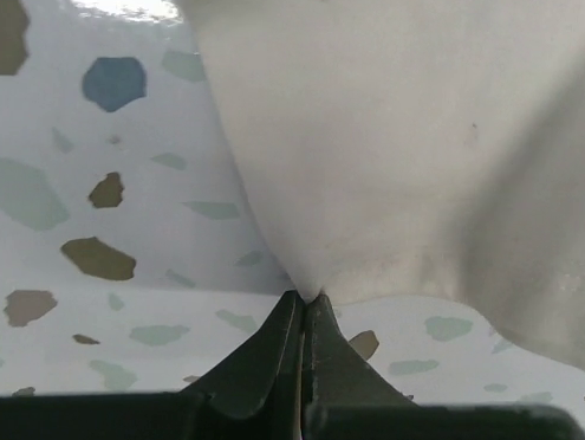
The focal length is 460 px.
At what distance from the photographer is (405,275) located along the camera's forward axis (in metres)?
0.153

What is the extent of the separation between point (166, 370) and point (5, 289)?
62mm

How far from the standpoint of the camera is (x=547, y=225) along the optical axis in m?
0.139

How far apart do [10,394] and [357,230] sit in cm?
15.6

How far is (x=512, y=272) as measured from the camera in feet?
0.492

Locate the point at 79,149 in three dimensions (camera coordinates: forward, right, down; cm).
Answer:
(11.9, -5.3, -1.7)

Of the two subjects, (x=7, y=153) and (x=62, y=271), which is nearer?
(x=7, y=153)

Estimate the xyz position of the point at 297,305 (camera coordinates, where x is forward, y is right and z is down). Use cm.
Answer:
(12.7, 0.1, 2.4)

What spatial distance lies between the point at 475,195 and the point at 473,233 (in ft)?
0.051

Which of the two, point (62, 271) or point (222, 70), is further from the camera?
point (62, 271)

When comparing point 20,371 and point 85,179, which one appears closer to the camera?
point 85,179

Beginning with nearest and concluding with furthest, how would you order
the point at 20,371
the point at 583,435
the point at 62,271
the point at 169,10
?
the point at 583,435 < the point at 169,10 < the point at 62,271 < the point at 20,371

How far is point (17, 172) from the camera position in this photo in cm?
12.3

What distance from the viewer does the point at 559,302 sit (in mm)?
153

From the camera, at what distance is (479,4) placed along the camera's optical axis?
9.9cm

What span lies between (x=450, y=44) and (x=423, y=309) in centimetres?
9.4

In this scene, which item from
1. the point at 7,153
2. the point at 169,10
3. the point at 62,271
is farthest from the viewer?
the point at 62,271

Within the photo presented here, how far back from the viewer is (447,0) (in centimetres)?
9.9

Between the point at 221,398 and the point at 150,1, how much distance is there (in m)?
0.079

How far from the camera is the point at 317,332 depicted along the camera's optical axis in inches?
4.08

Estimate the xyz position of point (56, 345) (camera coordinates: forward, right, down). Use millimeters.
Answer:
(168, -83, 44)

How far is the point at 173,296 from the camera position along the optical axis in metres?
0.154

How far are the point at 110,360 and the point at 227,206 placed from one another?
85 mm
